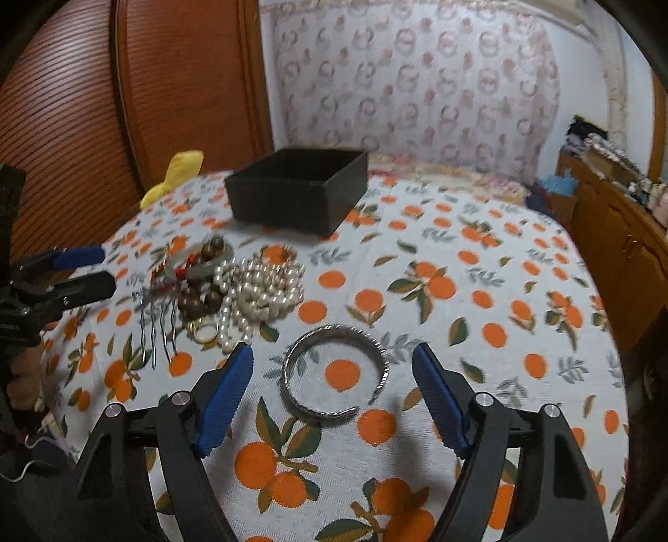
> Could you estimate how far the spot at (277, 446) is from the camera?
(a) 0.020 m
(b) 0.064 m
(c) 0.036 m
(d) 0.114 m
(d) 0.114 m
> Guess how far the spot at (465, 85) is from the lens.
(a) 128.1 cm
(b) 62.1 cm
(a) 128.1 cm
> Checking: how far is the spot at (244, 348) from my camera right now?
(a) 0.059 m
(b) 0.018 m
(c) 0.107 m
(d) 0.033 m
(c) 0.107 m
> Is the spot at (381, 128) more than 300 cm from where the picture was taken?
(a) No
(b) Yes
(a) No
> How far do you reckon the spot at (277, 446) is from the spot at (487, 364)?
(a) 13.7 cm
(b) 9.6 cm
(a) 13.7 cm
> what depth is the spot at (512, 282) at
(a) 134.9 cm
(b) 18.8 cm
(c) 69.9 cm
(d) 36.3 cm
(b) 18.8 cm
